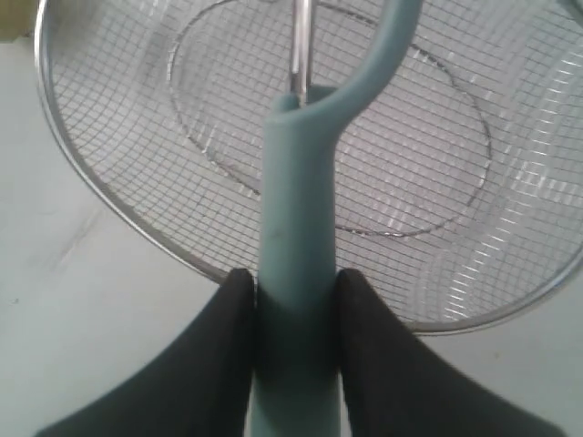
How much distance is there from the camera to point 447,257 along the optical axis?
289mm

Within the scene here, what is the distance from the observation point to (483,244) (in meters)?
0.289

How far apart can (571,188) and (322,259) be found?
24.8 cm

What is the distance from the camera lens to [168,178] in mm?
291

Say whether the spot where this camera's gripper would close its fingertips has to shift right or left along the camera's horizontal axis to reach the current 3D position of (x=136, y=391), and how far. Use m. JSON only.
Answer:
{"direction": "left", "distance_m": 0.025}

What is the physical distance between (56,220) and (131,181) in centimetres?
5.5

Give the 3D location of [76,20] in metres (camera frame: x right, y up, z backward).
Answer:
(-0.136, 0.113, -0.288)

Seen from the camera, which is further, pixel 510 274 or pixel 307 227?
pixel 510 274

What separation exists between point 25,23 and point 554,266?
1.192 feet

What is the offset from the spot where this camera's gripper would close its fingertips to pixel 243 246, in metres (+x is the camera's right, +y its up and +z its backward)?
(-0.032, 0.003, -0.171)

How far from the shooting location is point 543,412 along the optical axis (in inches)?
11.44

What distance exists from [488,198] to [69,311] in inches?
11.01

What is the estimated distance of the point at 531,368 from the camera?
0.290 metres

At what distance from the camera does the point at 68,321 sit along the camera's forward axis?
296mm

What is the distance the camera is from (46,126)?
0.292 m

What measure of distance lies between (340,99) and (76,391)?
0.937 feet

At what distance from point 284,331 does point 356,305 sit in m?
0.019

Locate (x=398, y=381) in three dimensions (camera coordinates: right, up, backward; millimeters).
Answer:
(17, -28, -70)

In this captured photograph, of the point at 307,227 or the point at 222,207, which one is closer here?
the point at 307,227

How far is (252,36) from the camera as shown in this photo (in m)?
0.288

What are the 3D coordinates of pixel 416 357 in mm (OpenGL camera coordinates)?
(22, -27, -77)

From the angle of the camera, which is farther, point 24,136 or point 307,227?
point 24,136

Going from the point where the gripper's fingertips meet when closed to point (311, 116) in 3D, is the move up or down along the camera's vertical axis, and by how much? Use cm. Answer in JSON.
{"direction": "up", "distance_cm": 5.3}

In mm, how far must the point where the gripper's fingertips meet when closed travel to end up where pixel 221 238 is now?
172

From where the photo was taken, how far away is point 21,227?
0.964 ft
